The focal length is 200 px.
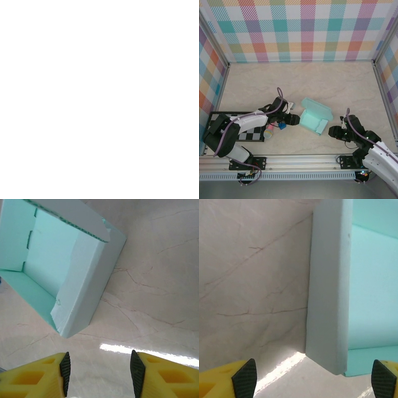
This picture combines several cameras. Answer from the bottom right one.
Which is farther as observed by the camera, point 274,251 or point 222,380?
point 274,251

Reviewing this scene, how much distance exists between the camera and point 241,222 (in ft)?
0.38

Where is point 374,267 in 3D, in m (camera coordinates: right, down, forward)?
(0.064, -0.026, 0.163)

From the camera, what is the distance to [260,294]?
0.12 m

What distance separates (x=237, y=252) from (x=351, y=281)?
0.278 ft

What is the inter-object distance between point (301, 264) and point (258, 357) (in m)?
0.07

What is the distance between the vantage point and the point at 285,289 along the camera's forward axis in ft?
0.42

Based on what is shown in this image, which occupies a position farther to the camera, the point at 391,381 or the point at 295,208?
the point at 295,208

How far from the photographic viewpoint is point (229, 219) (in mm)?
114

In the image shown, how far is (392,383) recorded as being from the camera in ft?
0.23

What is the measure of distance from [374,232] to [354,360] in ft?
0.35

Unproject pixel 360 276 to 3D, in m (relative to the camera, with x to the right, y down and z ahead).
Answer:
(0.050, -0.017, 0.156)

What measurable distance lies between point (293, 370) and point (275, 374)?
1.3 centimetres

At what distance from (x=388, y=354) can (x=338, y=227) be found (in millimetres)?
103

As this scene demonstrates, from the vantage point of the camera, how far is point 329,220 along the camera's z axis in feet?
0.36

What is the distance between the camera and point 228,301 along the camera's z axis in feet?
0.37

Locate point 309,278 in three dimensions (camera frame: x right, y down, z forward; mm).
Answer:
(7, -14, 137)

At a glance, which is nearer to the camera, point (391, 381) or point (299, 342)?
point (391, 381)

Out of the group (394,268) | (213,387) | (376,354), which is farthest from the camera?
(394,268)

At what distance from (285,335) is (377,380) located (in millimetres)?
62

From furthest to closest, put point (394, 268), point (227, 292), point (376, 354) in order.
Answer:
point (394, 268) > point (376, 354) > point (227, 292)

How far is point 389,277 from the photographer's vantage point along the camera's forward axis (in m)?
0.17

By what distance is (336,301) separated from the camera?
3.85 inches
